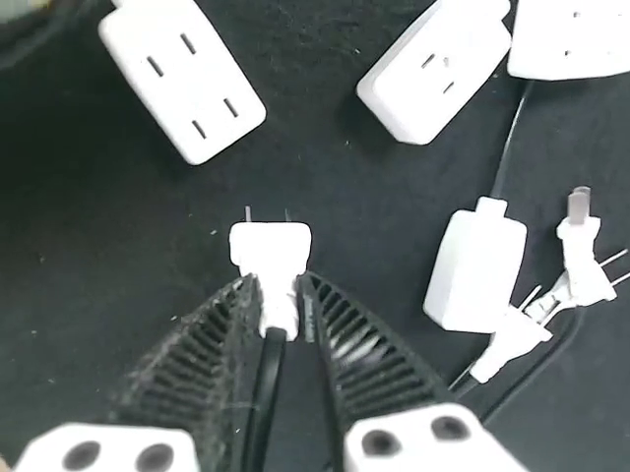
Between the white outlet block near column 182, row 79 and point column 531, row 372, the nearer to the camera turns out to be the white outlet block near column 182, row 79.
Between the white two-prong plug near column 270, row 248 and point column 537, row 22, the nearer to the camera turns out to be the white two-prong plug near column 270, row 248.
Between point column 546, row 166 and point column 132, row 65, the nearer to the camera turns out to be point column 132, row 65.
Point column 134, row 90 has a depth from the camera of fifteen centimetres.
